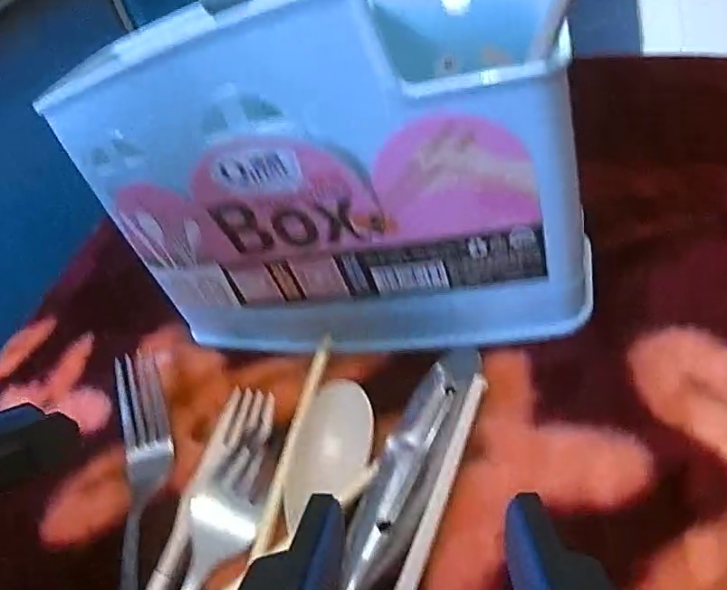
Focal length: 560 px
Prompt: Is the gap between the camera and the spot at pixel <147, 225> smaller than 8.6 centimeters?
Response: no

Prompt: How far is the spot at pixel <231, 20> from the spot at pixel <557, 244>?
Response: It's about 124 millimeters.

